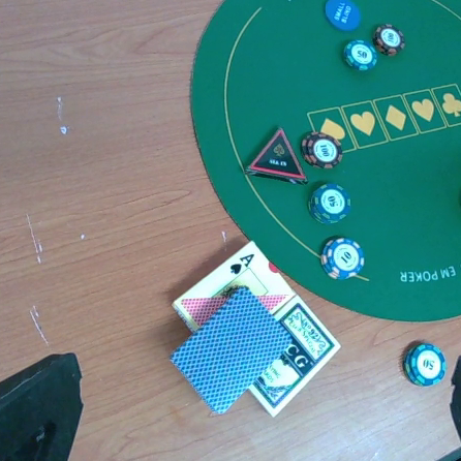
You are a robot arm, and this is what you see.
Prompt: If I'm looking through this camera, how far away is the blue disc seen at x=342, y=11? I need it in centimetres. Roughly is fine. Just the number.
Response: 50

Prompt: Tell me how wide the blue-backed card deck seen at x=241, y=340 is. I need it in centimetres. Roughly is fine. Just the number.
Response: 9

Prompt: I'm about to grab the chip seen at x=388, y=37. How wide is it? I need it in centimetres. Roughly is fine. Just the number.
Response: 4

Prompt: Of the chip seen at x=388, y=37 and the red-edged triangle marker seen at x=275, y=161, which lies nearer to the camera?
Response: red-edged triangle marker

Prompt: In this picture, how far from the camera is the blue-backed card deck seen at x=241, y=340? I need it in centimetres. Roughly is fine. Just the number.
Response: 34

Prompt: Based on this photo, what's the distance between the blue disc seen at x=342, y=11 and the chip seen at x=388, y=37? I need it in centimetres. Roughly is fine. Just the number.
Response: 7

